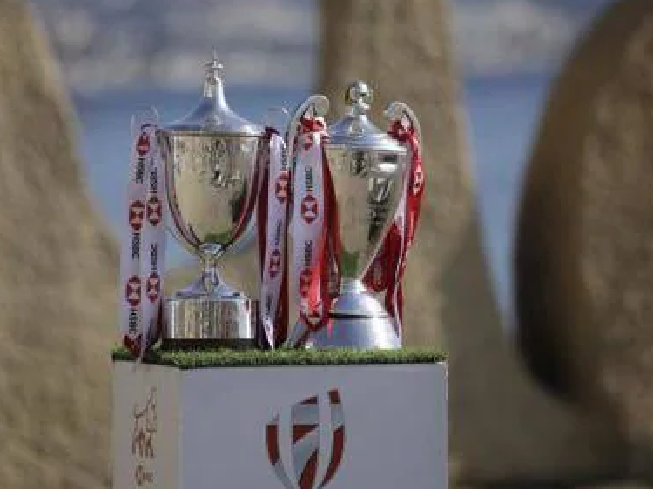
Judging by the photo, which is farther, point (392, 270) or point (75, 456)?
point (75, 456)

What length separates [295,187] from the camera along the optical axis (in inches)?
483

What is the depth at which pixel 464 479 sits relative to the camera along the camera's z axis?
19212 mm

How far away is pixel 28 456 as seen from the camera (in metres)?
18.0

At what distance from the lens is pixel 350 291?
12512mm

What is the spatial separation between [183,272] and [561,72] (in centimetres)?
275

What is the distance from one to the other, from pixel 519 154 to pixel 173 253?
13.9m

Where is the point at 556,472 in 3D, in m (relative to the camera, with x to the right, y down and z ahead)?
(1.13, 1.12, 19.40)

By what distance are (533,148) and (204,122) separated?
8.01 m

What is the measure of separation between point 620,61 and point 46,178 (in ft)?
9.70

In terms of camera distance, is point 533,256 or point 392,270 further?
point 533,256

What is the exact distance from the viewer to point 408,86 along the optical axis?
19048 millimetres

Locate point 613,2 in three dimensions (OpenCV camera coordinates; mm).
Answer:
(1447, -1219, 19844)

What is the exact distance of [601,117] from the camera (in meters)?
19.2

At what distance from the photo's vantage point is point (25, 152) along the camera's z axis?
1822cm

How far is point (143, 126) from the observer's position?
1238 centimetres

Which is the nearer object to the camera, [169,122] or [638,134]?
[169,122]

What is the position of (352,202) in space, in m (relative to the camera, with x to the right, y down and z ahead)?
(0.08, -0.13, 12.43)

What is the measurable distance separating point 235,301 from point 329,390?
0.62 meters

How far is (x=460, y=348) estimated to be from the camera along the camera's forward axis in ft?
63.2

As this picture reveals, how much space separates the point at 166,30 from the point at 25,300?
1370 inches
